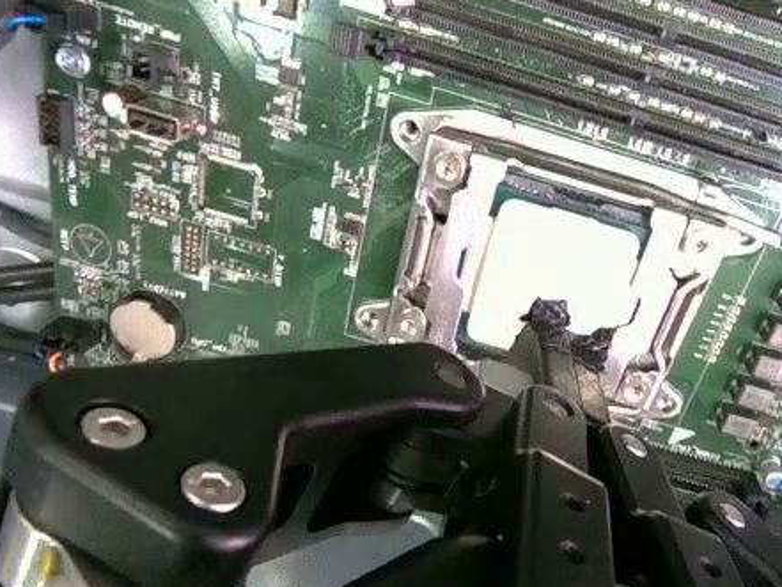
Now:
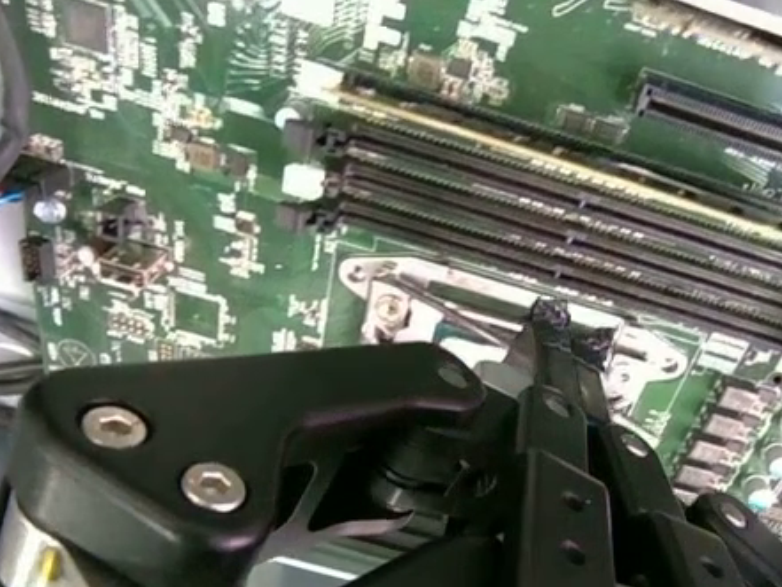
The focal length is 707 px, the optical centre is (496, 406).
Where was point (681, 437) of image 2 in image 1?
[756, 326]
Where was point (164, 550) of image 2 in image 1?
on the gripper
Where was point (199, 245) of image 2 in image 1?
[237, 102]
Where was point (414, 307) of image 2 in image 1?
[473, 164]
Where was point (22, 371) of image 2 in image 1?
[27, 275]
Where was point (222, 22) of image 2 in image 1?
out of view
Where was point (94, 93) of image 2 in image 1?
out of view
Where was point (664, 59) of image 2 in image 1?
out of view
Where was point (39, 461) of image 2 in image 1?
on the gripper
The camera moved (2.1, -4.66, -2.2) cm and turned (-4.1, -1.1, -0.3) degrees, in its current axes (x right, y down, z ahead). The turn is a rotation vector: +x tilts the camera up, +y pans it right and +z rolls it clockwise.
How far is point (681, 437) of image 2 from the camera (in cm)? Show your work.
In image 1: (756, 326)
Lens distortion: small
Without the rotation = (756, 326) rotated by (4.1, 1.1, 0.3) degrees = (775, 275)
Disparity in y = 275 - 437 = -162 px
Pixels from centre = 275 - 406 = -131 px
Depth = (focal length · move down - pixels from centre · move ahead) / disparity = (707 · (-4.66) - (-131) · (-2.2)) / (-162) = (-3294.62 - 288.2) / (-162) = -3582.82 / (-162) = 22.1 cm
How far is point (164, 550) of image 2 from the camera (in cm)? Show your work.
In image 1: it moves with the camera, so can't triangulate
Depth by eye ≈ 6.7 cm
